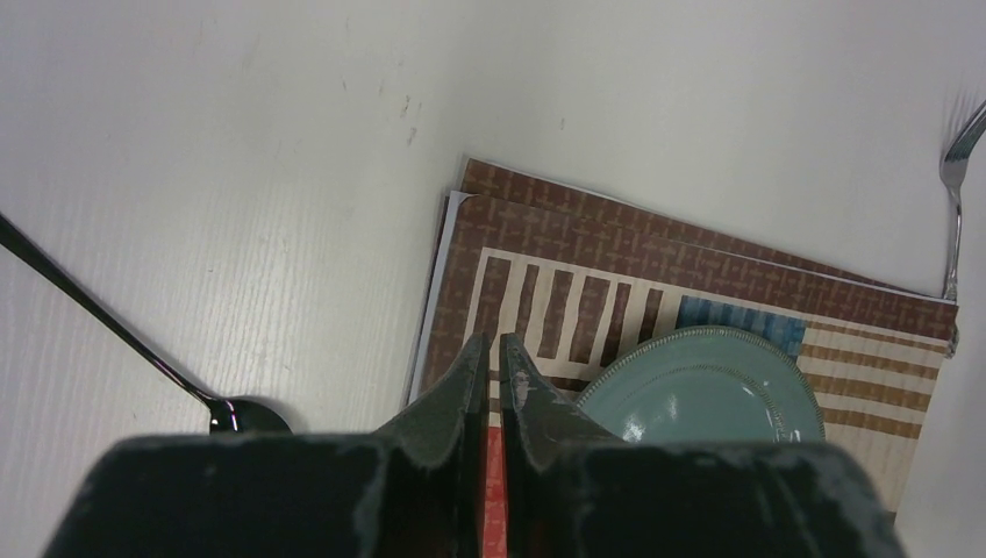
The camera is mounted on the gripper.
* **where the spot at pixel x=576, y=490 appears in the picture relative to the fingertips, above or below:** below
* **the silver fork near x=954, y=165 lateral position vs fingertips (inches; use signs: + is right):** +14
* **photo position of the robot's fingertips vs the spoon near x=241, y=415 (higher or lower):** higher
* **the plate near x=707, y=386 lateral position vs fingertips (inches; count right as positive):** +6
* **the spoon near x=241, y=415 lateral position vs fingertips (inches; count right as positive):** -5
